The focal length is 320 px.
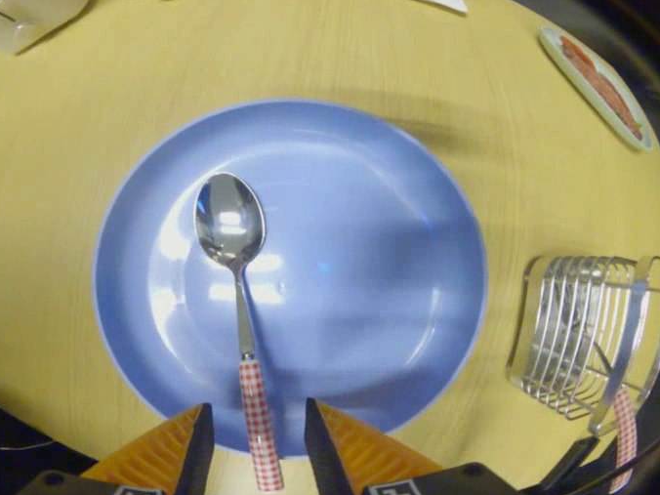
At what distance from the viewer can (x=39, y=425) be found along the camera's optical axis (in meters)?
0.16

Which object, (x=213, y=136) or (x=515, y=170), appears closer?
(x=213, y=136)

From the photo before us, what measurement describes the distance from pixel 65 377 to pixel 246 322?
175 mm

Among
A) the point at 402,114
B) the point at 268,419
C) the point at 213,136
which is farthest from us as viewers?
the point at 402,114

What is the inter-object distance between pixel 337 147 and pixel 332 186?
28 mm

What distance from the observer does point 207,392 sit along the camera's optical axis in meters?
0.16

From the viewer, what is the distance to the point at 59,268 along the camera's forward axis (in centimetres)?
17.4

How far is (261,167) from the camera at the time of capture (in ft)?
0.60

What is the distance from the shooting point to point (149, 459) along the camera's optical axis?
72mm

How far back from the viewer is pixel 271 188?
18.3cm

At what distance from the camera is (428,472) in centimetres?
7.3

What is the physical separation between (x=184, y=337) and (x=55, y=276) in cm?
12.3

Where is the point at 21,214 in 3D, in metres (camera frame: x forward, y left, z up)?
(0.171, 0.247, 0.044)

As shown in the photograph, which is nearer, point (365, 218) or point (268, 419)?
point (268, 419)

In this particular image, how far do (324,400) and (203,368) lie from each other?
77mm

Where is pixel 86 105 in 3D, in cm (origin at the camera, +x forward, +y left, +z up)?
(18.0, 18.5, 14.4)

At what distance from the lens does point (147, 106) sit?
0.609 ft
